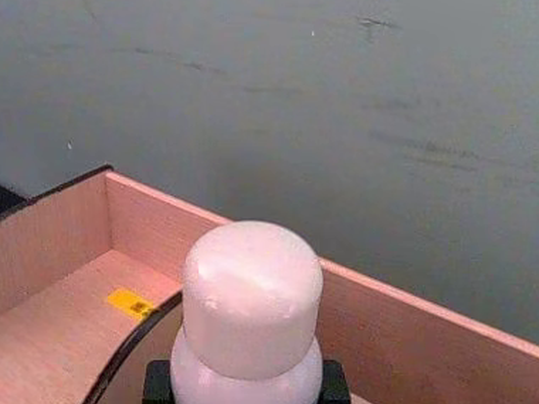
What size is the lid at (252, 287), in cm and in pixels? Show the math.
Real size ≈ 3.8 cm
Edges: (252, 221), (252, 379)
Size in pixels = 379 - 221 = 158 px
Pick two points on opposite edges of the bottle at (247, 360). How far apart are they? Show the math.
Real size ≈ 3.9 cm
Edges: (170, 360), (321, 360)
Size in pixels = 321 - 170 = 151 px
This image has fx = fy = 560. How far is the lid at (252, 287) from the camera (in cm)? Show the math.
Distance from the camera = focal length * real size / size in pixels = 560 * 3.8 / 158 = 13.5 cm
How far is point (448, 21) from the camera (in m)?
0.264
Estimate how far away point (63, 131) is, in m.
0.503
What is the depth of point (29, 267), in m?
0.306
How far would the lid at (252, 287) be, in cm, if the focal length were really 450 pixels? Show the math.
Distance from the camera = focal length * real size / size in pixels = 450 * 3.8 / 158 = 10.8 cm
